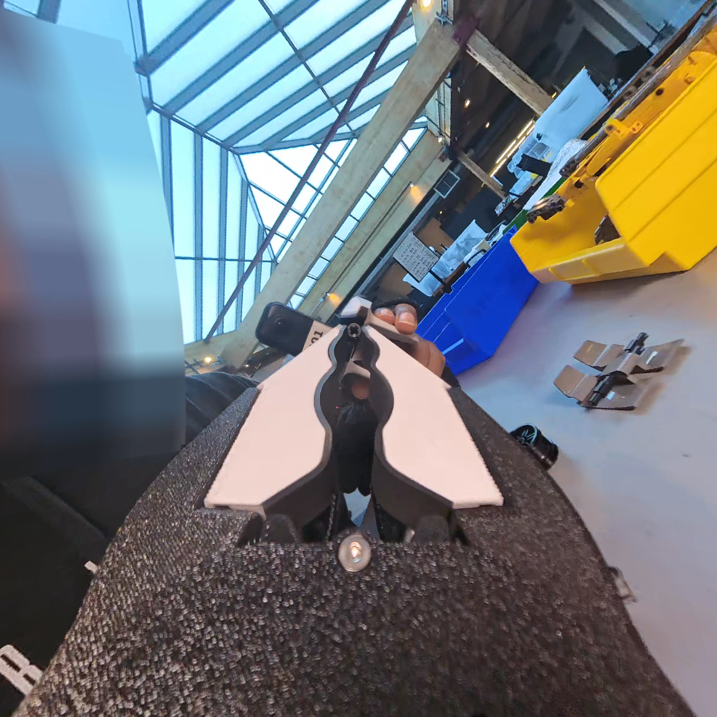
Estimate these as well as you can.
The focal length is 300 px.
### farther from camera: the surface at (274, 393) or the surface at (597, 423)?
surface at (597, 423)

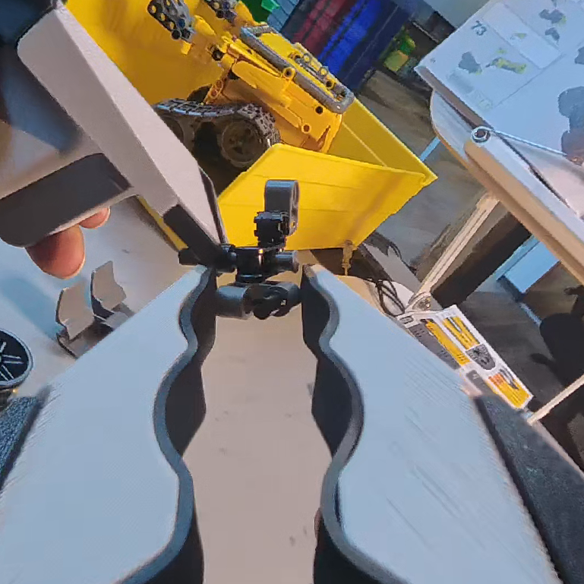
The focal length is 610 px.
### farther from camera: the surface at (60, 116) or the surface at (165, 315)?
surface at (60, 116)

